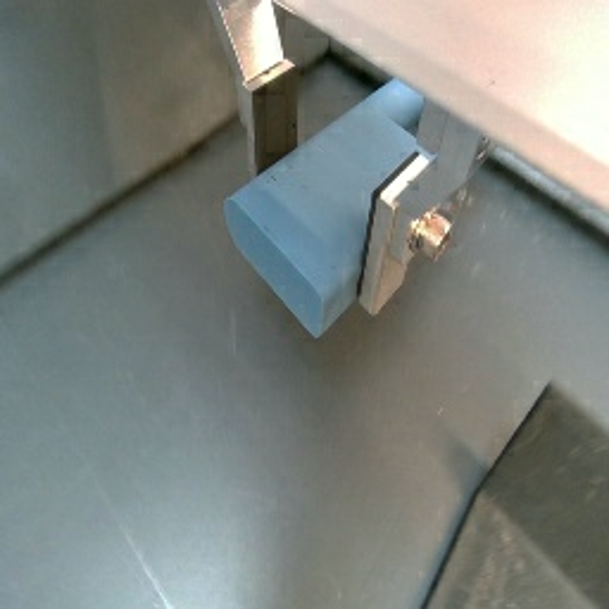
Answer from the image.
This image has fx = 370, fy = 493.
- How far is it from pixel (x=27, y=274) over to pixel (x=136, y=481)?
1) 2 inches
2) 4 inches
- 2) 4 inches
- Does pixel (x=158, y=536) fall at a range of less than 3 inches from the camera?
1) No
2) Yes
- 1) No
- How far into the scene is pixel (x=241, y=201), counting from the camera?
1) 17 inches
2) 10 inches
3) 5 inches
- 3) 5 inches
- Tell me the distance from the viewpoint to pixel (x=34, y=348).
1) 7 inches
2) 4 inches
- 1) 7 inches
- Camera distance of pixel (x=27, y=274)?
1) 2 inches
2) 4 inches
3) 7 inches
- 3) 7 inches
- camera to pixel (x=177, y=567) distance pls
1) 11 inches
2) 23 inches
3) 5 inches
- 3) 5 inches
